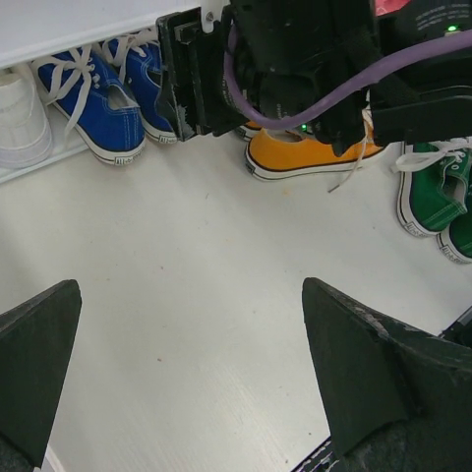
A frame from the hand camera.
The forward distance from the fingertips along the tool axis to the orange shoe at [302, 155] is 323 millimetres.
